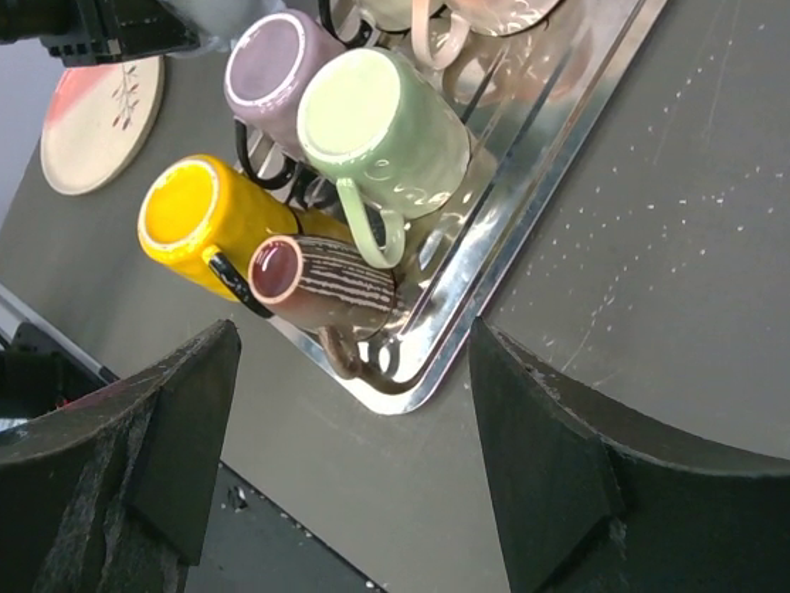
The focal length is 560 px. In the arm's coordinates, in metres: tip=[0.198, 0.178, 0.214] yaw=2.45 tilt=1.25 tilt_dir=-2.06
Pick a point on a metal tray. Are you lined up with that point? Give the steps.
Metal tray: pixel (532, 90)
Going straight down, the gripper lands at: (542, 392)
Error right in the image ≈ 0.015 m
Error up in the image ≈ 0.193 m
Image right, in the arm's axes = (cos(yaw), sin(yaw)) = (cos(2.45), sin(2.45)) = (-0.770, 0.638)
Image up, in the arm's axes = (-sin(yaw), cos(yaw)) = (-0.638, -0.770)
Move = error right × image right + error up × image up = 0.015 × (-0.770, 0.638) + 0.193 × (-0.638, -0.770) = (-0.135, -0.139) m
Target = tip + move = (0.198, 0.178) + (-0.135, -0.139) = (0.063, 0.039) m
Distance to move = √((-0.135)² + (-0.139)²) = 0.194 m
Lined up (within 0.02 m)? 0.194 ≥ 0.02, so no
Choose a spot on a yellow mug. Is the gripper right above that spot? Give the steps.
Yellow mug: pixel (204, 210)
Going straight down, the gripper lands at: (542, 392)
Error right in the image ≈ -0.188 m
Error up in the image ≈ 0.119 m
Image right, in the arm's axes = (cos(yaw), sin(yaw)) = (cos(2.45), sin(2.45)) = (-0.770, 0.638)
Image up, in the arm's axes = (-sin(yaw), cos(yaw)) = (-0.638, -0.770)
Move = error right × image right + error up × image up = -0.188 × (-0.770, 0.638) + 0.119 × (-0.638, -0.770) = (0.069, -0.212) m
Target = tip + move = (0.198, 0.178) + (0.069, -0.212) = (0.267, -0.034) m
Distance to move = √(0.069² + (-0.212)²) = 0.223 m
Lined up (within 0.02 m)? 0.223 ≥ 0.02, so no
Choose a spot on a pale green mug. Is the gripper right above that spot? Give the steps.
Pale green mug: pixel (377, 131)
Going straight down, the gripper lands at: (542, 392)
Error right in the image ≈ -0.053 m
Error up in the image ≈ 0.136 m
Image right, in the arm's axes = (cos(yaw), sin(yaw)) = (cos(2.45), sin(2.45)) = (-0.770, 0.638)
Image up, in the arm's axes = (-sin(yaw), cos(yaw)) = (-0.638, -0.770)
Move = error right × image right + error up × image up = -0.053 × (-0.770, 0.638) + 0.136 × (-0.638, -0.770) = (-0.046, -0.139) m
Target = tip + move = (0.198, 0.178) + (-0.046, -0.139) = (0.152, 0.039) m
Distance to move = √((-0.046)² + (-0.139)²) = 0.146 m
Lined up (within 0.02 m)? 0.146 ≥ 0.02, so no
